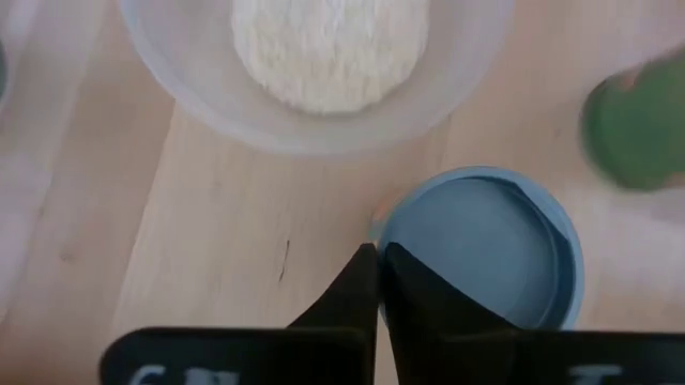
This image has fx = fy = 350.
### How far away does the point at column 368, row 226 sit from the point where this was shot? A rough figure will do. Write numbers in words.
One hundred seventy-eight millimetres.

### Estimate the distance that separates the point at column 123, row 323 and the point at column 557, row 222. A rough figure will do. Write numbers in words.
One hundred ninety-four millimetres.

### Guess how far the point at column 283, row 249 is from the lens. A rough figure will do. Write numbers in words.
One hundred seventy-five millimetres.

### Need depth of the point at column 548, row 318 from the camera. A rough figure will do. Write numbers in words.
One hundred sixteen millimetres.

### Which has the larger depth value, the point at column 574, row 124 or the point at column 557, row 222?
The point at column 574, row 124.

